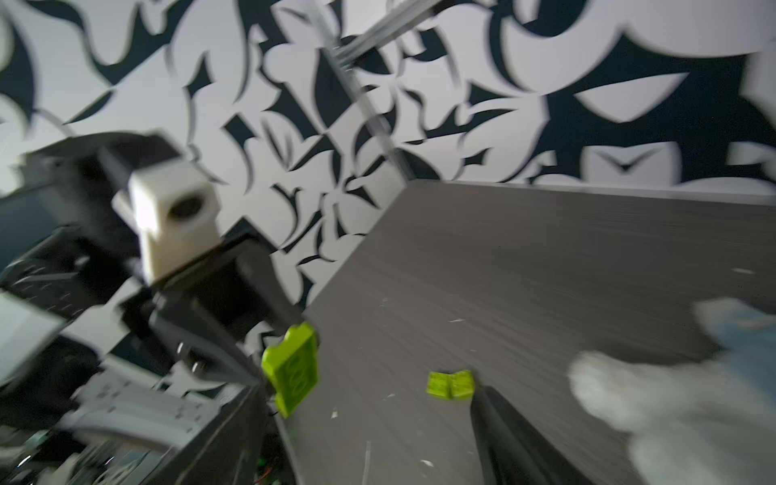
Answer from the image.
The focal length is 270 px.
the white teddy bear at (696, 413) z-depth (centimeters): 24
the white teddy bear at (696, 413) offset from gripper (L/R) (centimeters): 29 right
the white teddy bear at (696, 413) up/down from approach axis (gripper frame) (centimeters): 15 down
